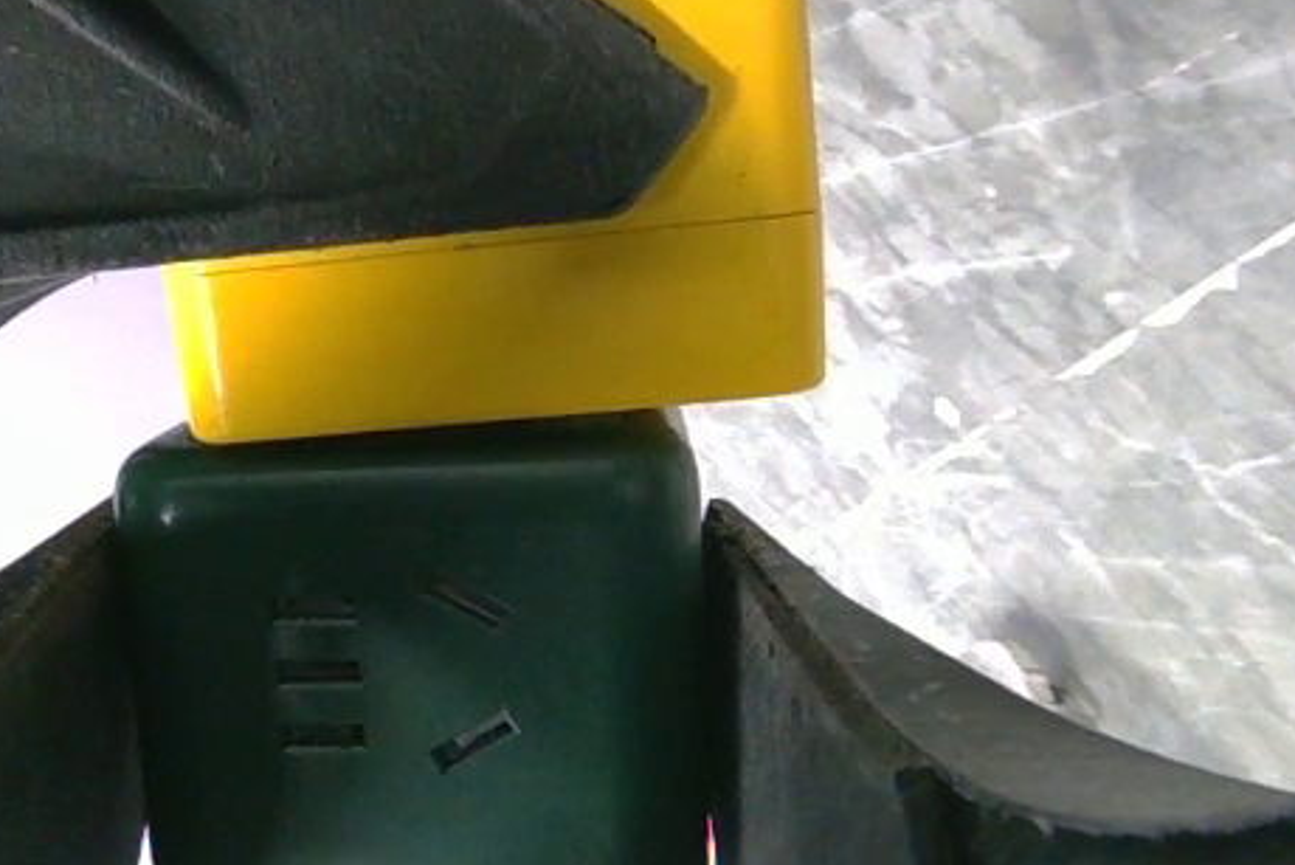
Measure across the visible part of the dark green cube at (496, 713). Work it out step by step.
Real span: about 5.3 cm
Edges: (142, 727), (699, 705)
Span in the image = sqrt((699 - 142)^2 + (727 - 705)^2) = 557 px
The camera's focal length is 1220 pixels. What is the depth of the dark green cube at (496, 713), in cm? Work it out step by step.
Distance from the camera = focal length * real span / span in the image = 1220 * 5.3 / 557 = 11.6 cm
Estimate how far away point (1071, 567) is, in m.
0.286
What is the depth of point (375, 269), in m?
0.106
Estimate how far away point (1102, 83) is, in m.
0.240
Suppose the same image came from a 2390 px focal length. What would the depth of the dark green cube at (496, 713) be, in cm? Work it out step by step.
Distance from the camera = focal length * real span / span in the image = 2390 * 5.3 / 557 = 22.7 cm
